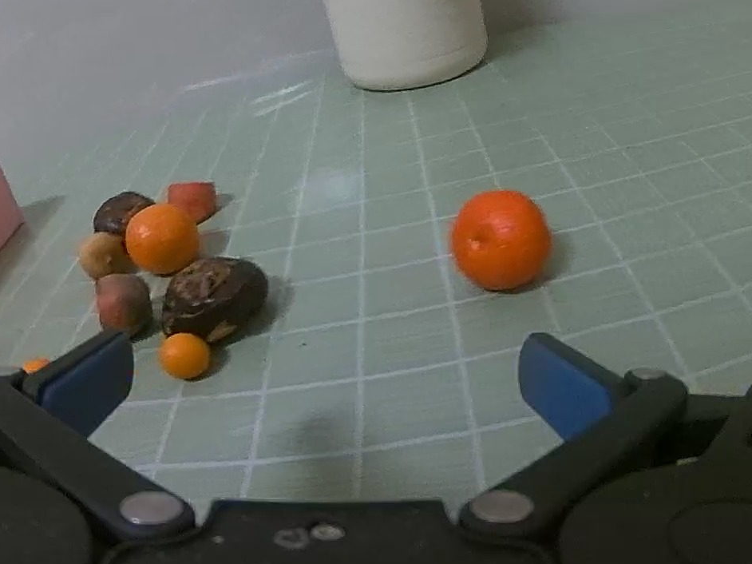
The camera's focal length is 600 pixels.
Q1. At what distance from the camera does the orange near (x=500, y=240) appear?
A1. Around 212 mm.

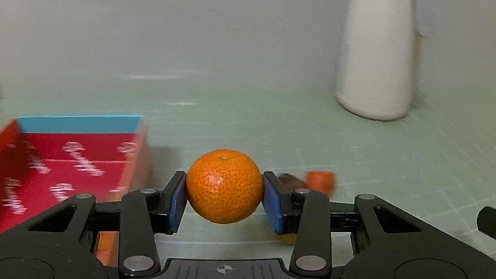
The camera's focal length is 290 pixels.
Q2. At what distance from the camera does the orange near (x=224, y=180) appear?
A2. Around 121 mm.

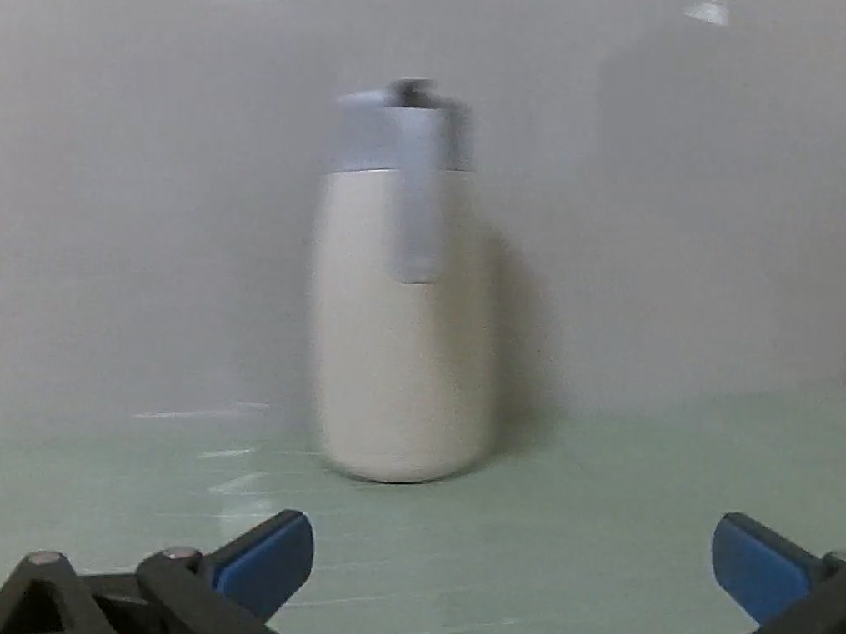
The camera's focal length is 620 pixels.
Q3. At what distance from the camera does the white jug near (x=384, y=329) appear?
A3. Around 385 mm.

